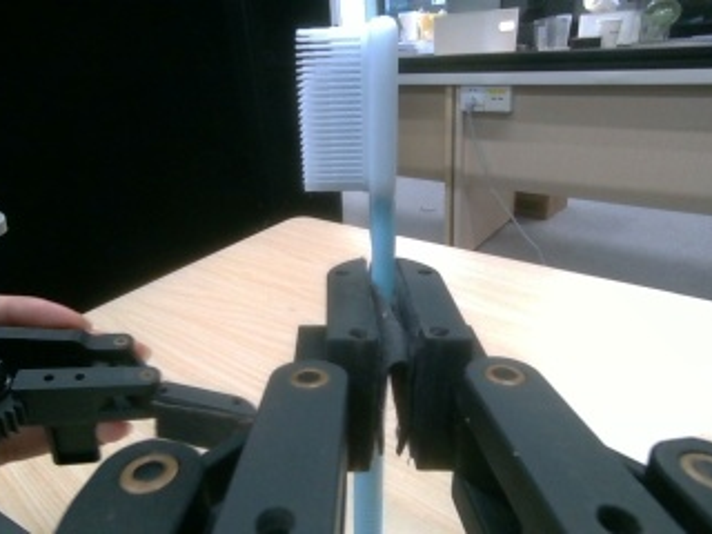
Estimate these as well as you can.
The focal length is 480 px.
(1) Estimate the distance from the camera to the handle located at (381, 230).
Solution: about 98 millimetres
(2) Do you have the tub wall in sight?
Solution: no
